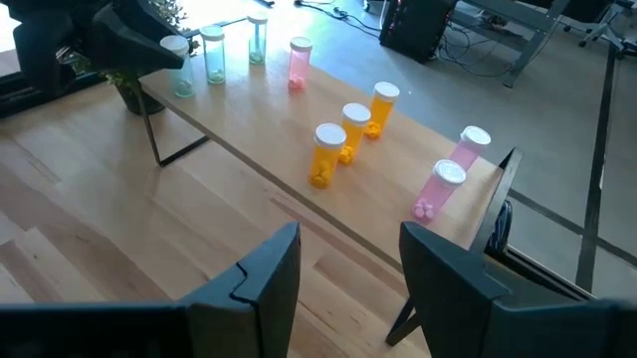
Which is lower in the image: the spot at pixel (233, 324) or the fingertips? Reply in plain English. The spot at pixel (233, 324) is lower in the image.
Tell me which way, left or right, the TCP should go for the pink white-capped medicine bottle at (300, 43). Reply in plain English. To center on the pink white-capped medicine bottle at (300, 43), the arm must translate left.
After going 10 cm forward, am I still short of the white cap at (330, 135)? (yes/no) Yes.
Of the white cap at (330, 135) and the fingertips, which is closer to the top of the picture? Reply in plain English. The white cap at (330, 135) is nearer the top of the picture than the fingertips.
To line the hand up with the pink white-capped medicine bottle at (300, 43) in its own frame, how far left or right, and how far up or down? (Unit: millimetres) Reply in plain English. In the gripper's frame, pointing the fingers straight at the pink white-capped medicine bottle at (300, 43) calls for a shift of 39 mm to the left and 73 mm up.
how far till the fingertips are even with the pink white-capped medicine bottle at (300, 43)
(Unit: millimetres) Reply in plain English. Projected onto the approach axis, the distance from the fingertips to the pink white-capped medicine bottle at (300, 43) comes to 306 mm.
